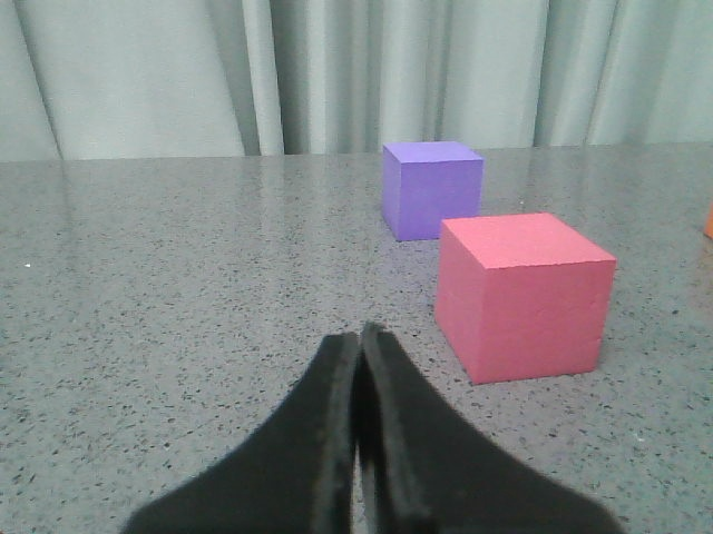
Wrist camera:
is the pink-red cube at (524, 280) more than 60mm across Yes.
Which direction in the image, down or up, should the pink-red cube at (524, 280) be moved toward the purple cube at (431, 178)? up
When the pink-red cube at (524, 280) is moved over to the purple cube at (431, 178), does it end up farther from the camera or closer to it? farther
